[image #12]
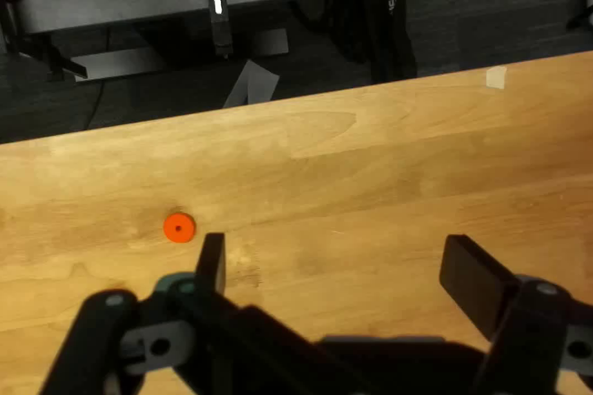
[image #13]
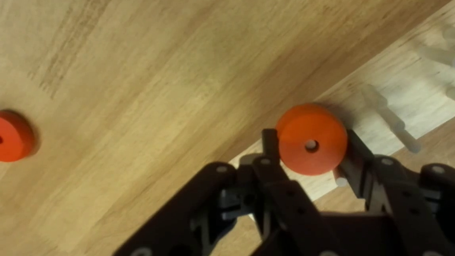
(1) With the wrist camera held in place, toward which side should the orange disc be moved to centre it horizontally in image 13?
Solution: left
